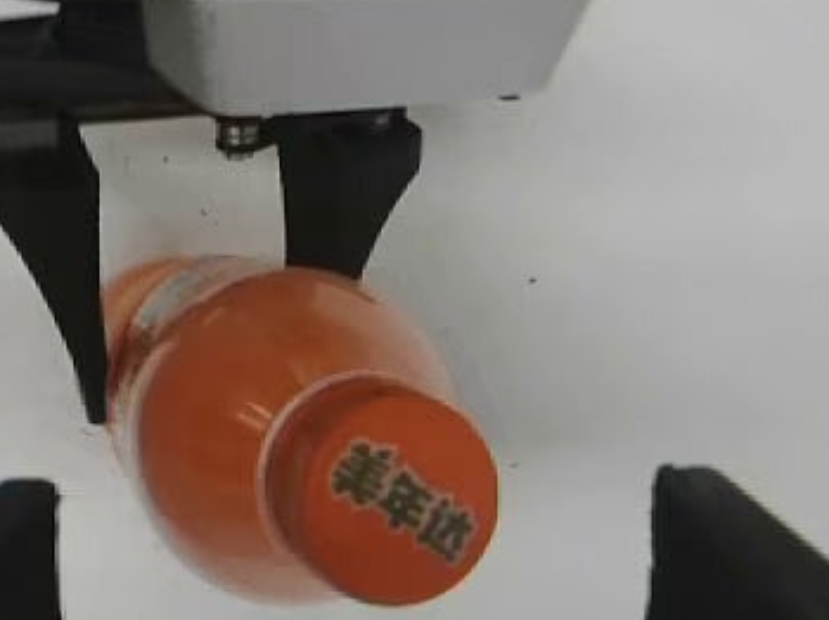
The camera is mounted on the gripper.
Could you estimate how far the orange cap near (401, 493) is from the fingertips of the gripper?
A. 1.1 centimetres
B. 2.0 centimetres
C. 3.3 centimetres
C
